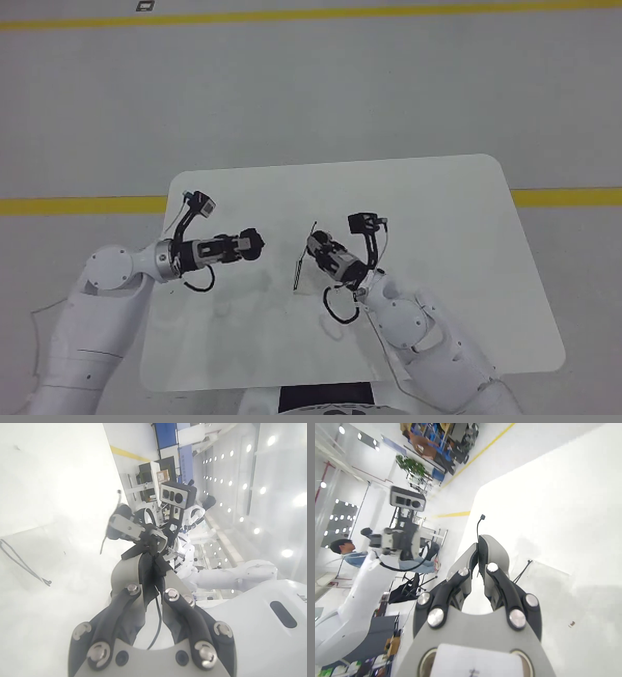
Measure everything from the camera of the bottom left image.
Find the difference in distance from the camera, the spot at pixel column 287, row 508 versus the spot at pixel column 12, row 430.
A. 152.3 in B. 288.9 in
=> A
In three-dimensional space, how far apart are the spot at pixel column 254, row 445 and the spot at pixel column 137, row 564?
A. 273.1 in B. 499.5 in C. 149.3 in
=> A
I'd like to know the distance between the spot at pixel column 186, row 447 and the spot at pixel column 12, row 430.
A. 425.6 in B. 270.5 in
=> B
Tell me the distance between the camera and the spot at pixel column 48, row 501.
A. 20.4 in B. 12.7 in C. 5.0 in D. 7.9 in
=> B
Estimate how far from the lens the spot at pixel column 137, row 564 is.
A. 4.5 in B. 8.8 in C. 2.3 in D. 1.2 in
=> A
